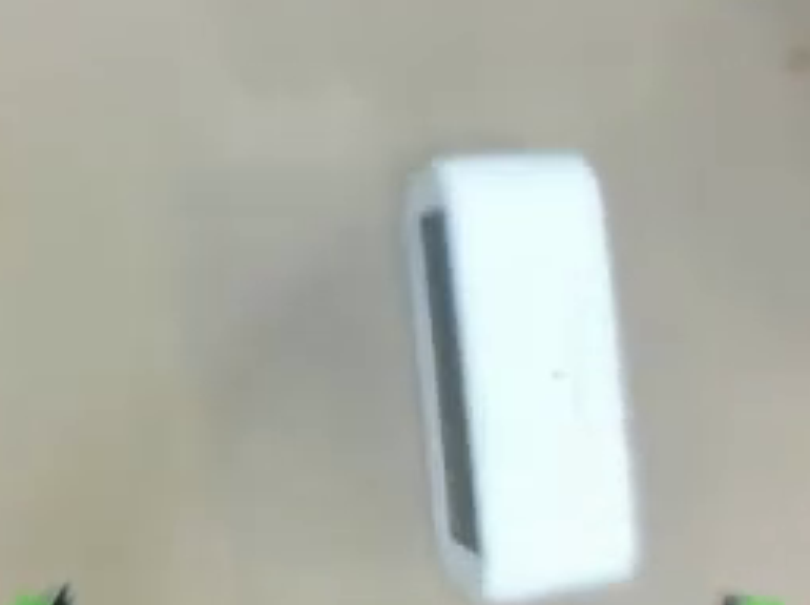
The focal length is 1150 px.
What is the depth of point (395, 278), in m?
0.400
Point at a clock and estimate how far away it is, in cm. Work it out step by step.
Position in the image: (527, 373)
Edges: (496, 154), (546, 596)
Apparent size = sqrt((546 - 496)**2 + (596 - 154)**2) = 445 px
Physical size ~ 13.3 cm
Distance = focal length * physical size / apparent size = 1150 * 13.3 / 445 = 34.4 cm
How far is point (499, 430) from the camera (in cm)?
32.7
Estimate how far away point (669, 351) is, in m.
0.410
